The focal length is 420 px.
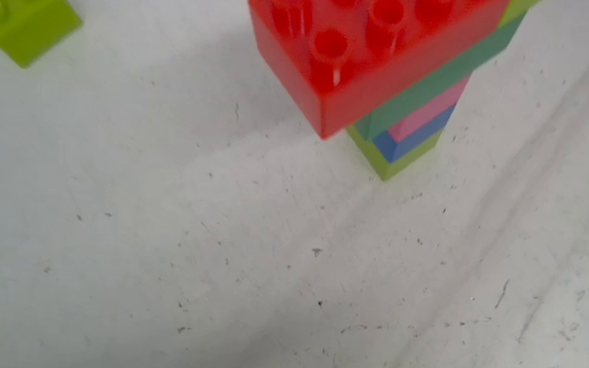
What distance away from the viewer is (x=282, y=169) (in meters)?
0.176

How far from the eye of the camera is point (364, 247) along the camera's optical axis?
0.540 feet

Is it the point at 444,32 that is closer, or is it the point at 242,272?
the point at 444,32

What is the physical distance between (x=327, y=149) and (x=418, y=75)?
78 millimetres

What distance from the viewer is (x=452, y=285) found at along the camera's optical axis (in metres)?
0.158

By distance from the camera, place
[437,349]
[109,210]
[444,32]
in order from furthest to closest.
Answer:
1. [109,210]
2. [437,349]
3. [444,32]

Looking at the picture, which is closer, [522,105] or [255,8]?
[255,8]

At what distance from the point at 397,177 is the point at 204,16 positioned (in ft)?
0.348

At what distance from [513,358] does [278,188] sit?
111 millimetres

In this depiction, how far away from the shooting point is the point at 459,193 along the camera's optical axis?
0.169 meters

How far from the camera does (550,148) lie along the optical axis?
0.172 metres

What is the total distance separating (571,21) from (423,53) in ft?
0.498

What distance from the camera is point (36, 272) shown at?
169 mm

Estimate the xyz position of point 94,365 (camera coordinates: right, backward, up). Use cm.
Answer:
(-6.5, -15.9, -5.8)

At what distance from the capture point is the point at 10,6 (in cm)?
18.2

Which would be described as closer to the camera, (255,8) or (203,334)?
(255,8)

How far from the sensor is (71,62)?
7.62 inches

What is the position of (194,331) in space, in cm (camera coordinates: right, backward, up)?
(-3.4, -16.0, -4.9)

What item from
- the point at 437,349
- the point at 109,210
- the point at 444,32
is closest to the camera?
the point at 444,32

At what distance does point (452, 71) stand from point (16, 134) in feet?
0.534

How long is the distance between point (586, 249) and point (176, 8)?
20.0 centimetres

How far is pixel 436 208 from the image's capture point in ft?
0.549

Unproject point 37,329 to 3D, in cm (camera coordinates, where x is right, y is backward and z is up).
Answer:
(-8.4, -16.3, -4.7)
